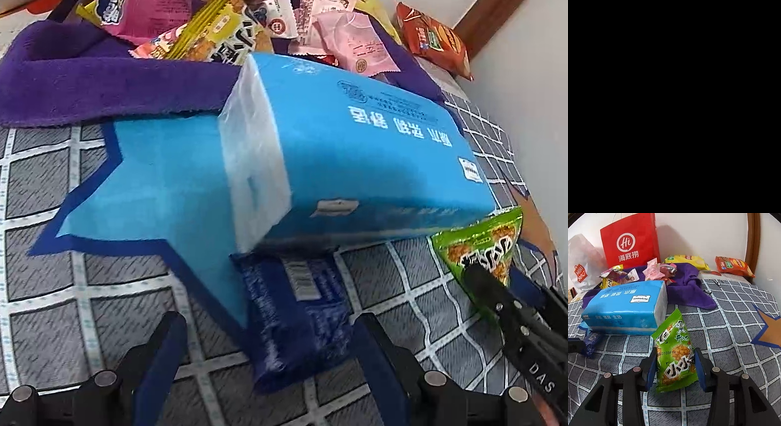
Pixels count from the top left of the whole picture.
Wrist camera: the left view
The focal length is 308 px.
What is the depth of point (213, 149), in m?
0.162
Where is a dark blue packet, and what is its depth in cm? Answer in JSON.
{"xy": [295, 321], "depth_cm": 12.0}
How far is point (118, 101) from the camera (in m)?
0.133
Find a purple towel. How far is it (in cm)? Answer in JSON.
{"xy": [86, 76], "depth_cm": 11.5}
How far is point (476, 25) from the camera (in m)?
0.424
